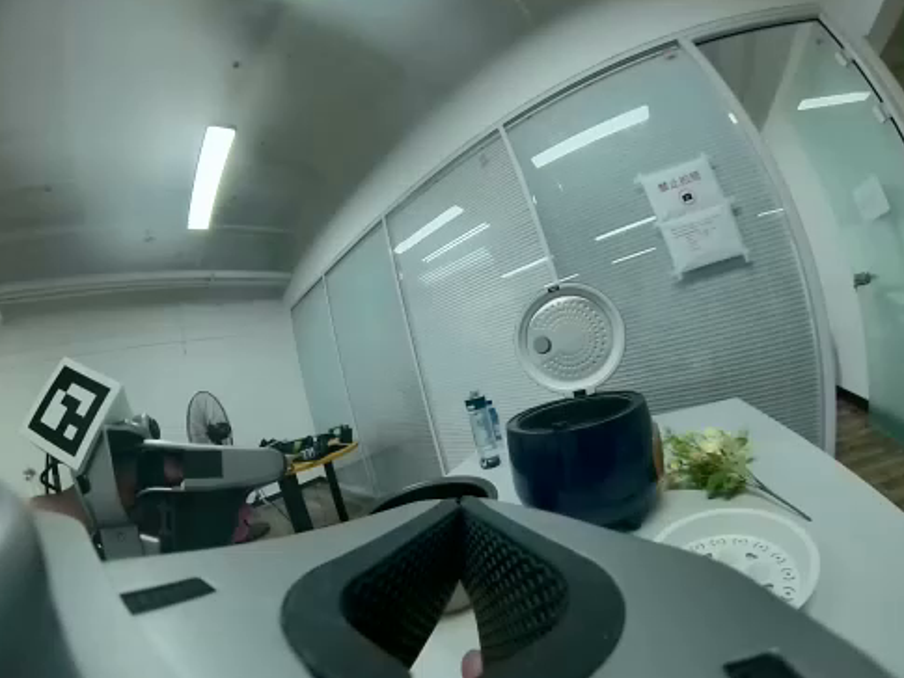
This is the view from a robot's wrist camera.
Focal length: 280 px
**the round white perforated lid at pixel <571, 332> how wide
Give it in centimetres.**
about 26.1cm

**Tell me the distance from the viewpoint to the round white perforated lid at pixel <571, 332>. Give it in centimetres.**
about 66.0cm

